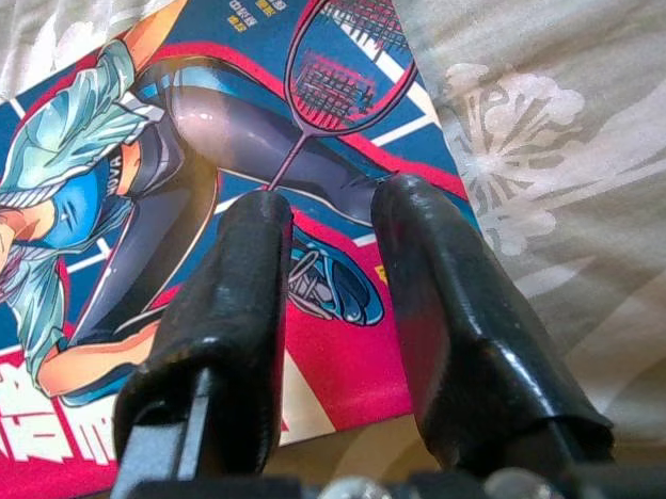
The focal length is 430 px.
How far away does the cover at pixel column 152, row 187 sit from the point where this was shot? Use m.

Along the camera's viewing axis, the cover at pixel column 152, row 187 is 0.146 m out.

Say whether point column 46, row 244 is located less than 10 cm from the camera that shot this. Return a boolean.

False

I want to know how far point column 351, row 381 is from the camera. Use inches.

In this image, the depth of point column 351, row 381 is roughly 4.5 in.

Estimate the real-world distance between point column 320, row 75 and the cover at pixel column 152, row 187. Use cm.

The cover at pixel column 152, row 187 lies at a distance from point column 320, row 75 of about 6.9 cm.

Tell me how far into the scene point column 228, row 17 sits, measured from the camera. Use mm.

The distance from the camera to point column 228, row 17 is 145 mm.

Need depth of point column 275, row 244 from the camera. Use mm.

The distance between the lens and point column 275, row 244 is 80 mm.

